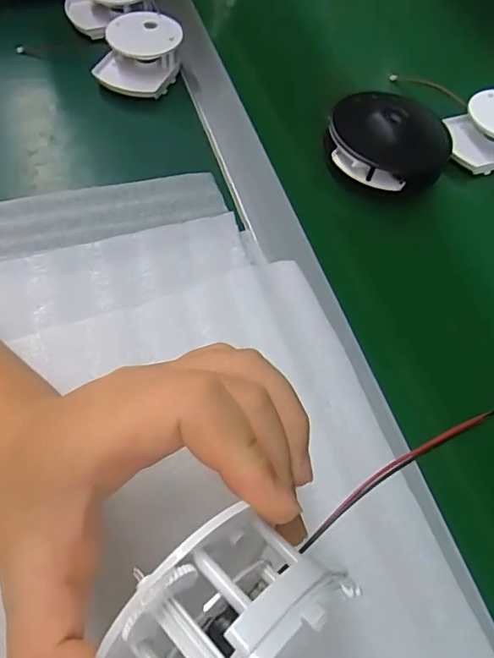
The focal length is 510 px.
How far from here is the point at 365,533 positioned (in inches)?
9.99

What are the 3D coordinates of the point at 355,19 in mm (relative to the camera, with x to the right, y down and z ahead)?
(262, -744, 1222)

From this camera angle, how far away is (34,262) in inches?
13.12

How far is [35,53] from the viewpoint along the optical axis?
463 mm

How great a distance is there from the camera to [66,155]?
0.401m

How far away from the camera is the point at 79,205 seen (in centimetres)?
37.0

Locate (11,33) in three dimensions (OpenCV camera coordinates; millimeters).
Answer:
(-222, -278, 478)

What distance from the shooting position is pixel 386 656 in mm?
227

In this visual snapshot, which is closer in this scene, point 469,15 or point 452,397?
point 452,397

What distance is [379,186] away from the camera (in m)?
0.392

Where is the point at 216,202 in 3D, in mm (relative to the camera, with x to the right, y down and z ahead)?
(-23, -95, 383)

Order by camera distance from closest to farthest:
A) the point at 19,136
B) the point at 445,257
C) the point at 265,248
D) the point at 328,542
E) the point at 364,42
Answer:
1. the point at 328,542
2. the point at 265,248
3. the point at 19,136
4. the point at 445,257
5. the point at 364,42

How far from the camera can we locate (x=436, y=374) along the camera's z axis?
769mm

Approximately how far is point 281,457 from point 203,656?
5.8 cm

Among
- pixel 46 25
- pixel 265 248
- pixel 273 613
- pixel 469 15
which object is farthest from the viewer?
pixel 469 15

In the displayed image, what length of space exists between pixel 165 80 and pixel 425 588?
1.394ft

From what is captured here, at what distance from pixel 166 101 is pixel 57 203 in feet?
0.486

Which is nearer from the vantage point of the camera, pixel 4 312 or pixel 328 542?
pixel 328 542

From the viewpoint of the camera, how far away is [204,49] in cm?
48.5

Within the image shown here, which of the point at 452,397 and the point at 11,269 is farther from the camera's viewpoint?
the point at 452,397

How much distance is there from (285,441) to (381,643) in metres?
0.134

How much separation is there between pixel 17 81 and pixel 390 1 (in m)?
1.025

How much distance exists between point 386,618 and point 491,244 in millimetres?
604
